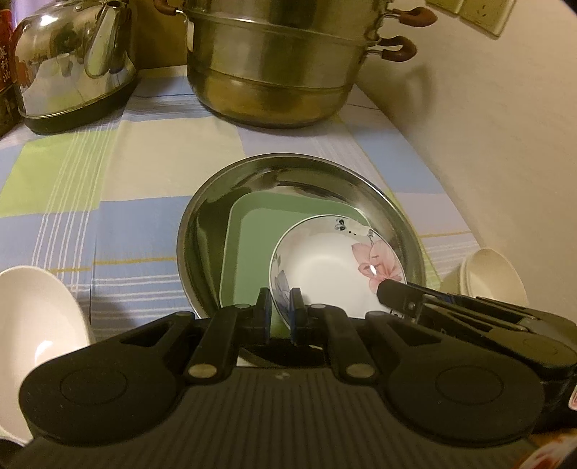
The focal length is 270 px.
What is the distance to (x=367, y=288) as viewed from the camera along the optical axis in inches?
7.57

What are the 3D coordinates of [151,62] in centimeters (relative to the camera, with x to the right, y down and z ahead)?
(-25.3, -32.0, 40.5)

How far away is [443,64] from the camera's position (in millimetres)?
322

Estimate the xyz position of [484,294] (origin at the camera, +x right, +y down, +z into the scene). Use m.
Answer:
(0.252, 0.082, 0.259)

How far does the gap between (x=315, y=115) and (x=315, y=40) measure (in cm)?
11.1

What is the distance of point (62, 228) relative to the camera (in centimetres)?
20.7

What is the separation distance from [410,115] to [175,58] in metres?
0.460

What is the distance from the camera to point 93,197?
0.774ft

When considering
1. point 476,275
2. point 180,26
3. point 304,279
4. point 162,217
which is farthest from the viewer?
point 180,26

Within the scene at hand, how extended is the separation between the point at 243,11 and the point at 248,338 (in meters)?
0.299

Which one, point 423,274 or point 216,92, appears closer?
point 423,274

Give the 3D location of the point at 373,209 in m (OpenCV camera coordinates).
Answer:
(0.093, -0.019, 0.263)

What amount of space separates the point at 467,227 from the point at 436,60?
0.281 m

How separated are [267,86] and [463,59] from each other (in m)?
0.310

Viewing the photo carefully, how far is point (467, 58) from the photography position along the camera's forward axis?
27.3 cm

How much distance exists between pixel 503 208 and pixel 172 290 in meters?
0.407

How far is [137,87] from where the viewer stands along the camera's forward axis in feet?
1.203

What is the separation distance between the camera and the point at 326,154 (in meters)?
0.344

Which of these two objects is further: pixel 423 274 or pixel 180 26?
pixel 180 26

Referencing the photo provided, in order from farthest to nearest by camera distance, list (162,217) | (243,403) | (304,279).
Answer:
1. (162,217)
2. (304,279)
3. (243,403)

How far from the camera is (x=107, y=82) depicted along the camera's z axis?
281mm

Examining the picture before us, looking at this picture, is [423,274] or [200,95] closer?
[423,274]

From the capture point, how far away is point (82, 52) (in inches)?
8.48
